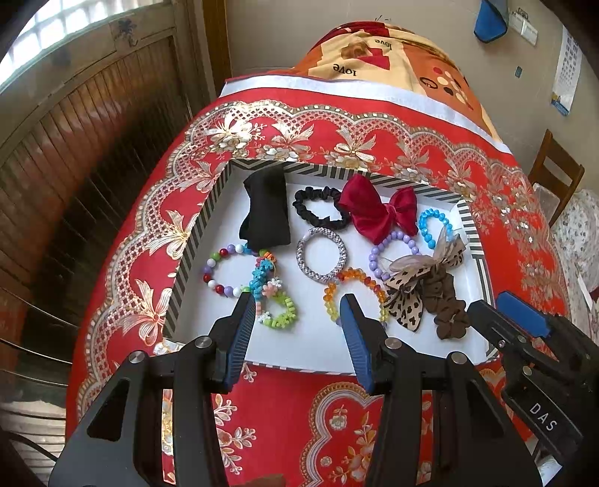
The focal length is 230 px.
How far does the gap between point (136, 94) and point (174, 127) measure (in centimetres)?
17.8

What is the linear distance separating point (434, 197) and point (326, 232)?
0.17 metres

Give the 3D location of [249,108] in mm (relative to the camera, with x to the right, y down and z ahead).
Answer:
(-87, -254, 369)

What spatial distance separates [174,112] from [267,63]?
0.36m

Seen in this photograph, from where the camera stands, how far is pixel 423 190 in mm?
272

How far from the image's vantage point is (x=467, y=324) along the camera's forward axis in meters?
0.18

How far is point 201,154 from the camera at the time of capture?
0.34m

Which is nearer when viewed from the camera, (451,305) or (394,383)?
(394,383)

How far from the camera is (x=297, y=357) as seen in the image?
0.632 feet

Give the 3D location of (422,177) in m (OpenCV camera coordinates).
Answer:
(0.208, -0.113, 0.328)

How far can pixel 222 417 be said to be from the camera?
0.16m

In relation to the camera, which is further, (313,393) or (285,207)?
(285,207)

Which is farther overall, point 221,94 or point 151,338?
point 221,94

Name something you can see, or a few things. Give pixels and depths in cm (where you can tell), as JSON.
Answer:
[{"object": "red velvet bow", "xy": [378, 210], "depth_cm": 25.4}, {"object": "multicolour bead bracelet", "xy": [221, 272]}, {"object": "black scrunchie", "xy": [319, 208], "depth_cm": 27.9}, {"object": "shallow white tray", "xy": [322, 348], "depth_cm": 19.7}, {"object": "red flowered tablecloth", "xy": [285, 423], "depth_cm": 16.1}, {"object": "silver braided hair tie", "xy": [324, 255]}]

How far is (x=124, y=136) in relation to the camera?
1.115 ft

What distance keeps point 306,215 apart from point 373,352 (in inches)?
7.89

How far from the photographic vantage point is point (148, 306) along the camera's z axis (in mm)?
210

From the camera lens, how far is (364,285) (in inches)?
9.05
